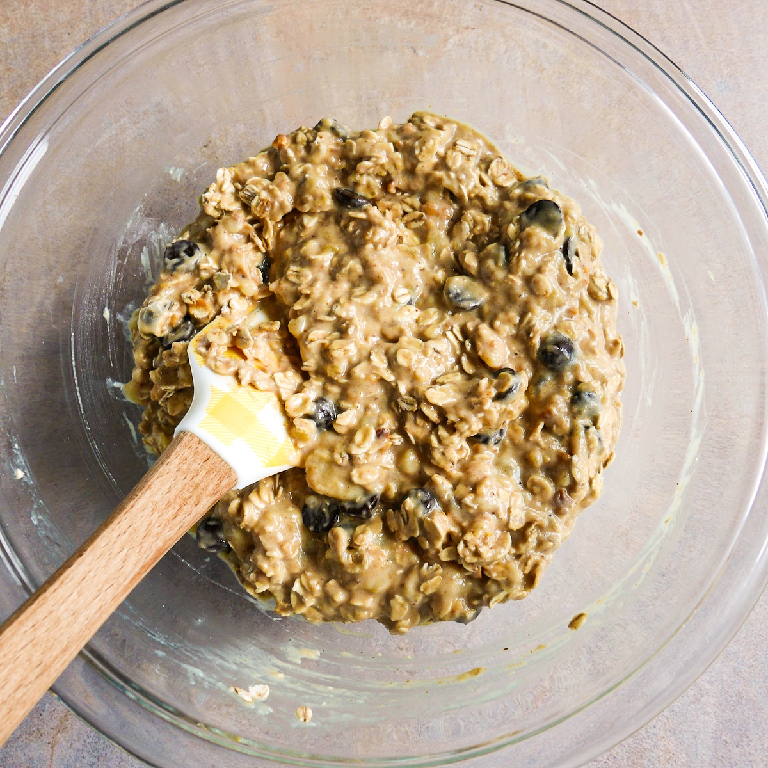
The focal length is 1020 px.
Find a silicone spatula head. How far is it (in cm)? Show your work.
Location: (237, 418)
Edges: (188, 348), (274, 473)
Apparent size = √((274 - 188)² + (473 - 348)²) = 152 px
Physical size ≈ 4.8 cm
Depth = focal length · physical size / apparent size = 1020 · 4.8 / 152 = 32.2 cm
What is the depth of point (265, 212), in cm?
34.3
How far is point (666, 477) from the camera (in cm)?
38.8
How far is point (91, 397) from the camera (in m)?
0.391
